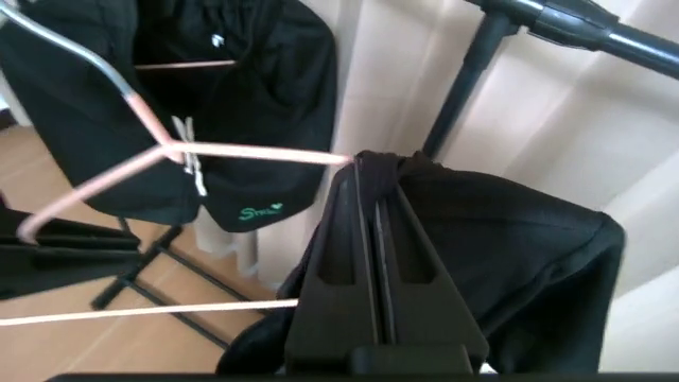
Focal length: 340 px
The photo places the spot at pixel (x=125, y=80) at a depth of forty-two centimetres.
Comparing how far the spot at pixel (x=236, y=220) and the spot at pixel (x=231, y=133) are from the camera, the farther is the spot at pixel (x=236, y=220).
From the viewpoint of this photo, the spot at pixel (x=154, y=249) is one hundred twenty-eight centimetres away.
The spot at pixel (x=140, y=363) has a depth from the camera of one hundred four centimetres.
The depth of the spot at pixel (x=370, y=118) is fifty-six centimetres.
